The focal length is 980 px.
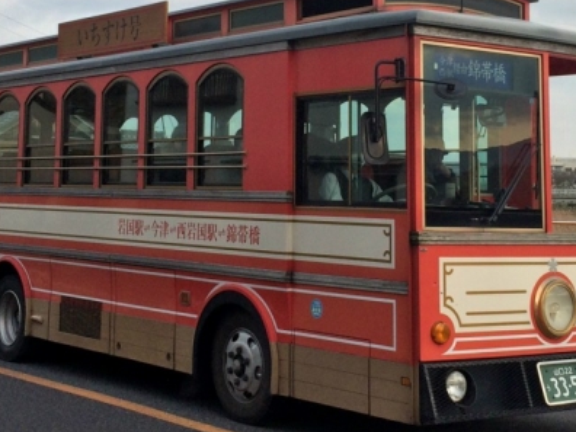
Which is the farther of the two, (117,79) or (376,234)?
(117,79)

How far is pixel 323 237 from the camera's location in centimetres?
629

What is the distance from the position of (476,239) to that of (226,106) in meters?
2.26

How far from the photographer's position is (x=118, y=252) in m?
8.15

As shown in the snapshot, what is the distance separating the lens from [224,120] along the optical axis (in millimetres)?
7078

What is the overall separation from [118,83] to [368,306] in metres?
3.41

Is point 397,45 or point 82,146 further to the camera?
point 82,146

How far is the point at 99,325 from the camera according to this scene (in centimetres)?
837

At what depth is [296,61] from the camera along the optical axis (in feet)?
21.5

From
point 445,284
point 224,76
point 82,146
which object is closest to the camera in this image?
point 445,284

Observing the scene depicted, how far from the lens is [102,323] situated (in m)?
8.34

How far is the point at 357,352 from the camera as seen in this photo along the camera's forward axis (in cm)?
599

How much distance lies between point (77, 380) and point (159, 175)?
213 centimetres

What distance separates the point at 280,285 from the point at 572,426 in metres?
2.33

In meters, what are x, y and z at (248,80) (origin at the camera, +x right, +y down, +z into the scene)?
(-0.28, -0.95, 6.85)

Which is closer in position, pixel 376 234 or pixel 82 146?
pixel 376 234

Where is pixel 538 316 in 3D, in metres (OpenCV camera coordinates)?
(1.53, 0.61, 5.92)

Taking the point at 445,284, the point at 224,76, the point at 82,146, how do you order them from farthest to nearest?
the point at 82,146 → the point at 224,76 → the point at 445,284

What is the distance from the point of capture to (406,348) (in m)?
5.66

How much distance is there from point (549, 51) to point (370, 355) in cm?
234

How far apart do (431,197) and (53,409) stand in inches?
133

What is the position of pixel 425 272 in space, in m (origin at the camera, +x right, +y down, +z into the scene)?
(0.79, 0.33, 5.60)

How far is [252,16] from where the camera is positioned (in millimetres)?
7303
